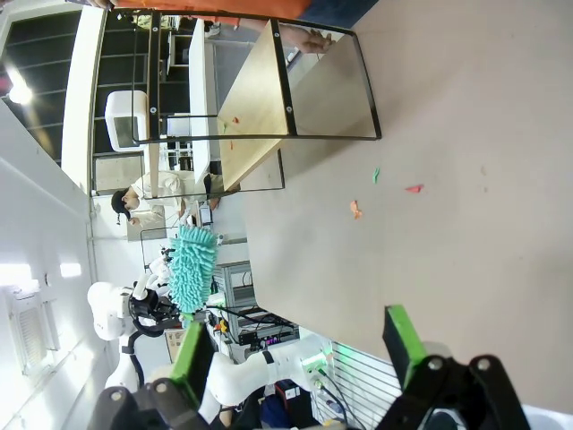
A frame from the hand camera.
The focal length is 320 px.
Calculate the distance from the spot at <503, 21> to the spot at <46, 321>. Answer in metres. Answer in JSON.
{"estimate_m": 3.972}
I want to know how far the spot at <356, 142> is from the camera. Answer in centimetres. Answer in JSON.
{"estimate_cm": 54.4}
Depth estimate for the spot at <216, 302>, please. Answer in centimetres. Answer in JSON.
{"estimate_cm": 248.5}
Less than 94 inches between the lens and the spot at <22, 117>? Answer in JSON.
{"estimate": false}
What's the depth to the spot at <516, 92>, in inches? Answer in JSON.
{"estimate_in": 10.4}
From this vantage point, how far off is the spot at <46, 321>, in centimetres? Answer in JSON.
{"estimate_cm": 268.1}
